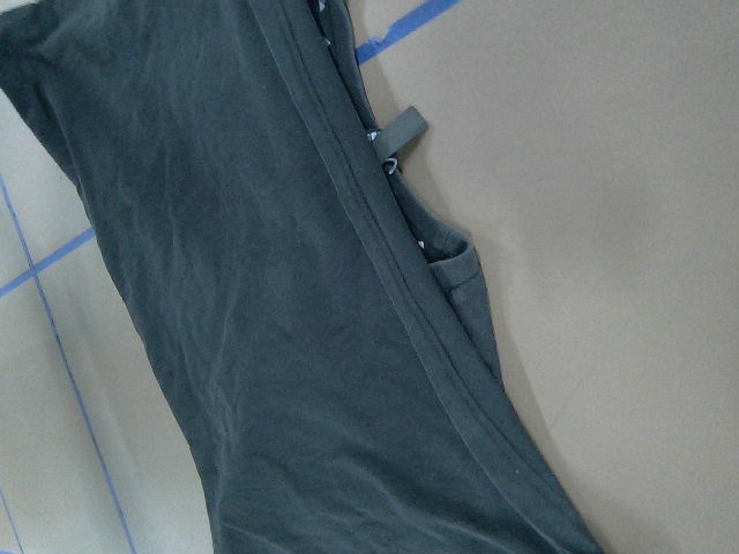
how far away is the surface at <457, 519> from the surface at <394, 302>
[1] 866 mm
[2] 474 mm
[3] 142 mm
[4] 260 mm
[3] 142 mm

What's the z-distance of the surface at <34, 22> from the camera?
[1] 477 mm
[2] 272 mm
[1] 477 mm

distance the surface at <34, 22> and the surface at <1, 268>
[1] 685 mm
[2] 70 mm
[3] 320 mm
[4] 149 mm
[3] 320 mm

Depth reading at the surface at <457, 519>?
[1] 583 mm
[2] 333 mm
[2] 333 mm

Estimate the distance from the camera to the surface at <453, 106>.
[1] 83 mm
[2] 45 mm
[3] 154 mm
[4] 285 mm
[4] 285 mm

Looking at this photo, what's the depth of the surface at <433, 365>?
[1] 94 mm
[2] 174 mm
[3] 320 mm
[3] 320 mm

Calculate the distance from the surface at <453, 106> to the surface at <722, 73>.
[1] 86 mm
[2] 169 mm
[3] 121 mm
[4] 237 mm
[3] 121 mm

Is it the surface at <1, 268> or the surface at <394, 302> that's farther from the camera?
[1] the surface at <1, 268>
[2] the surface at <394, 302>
[1] the surface at <1, 268>

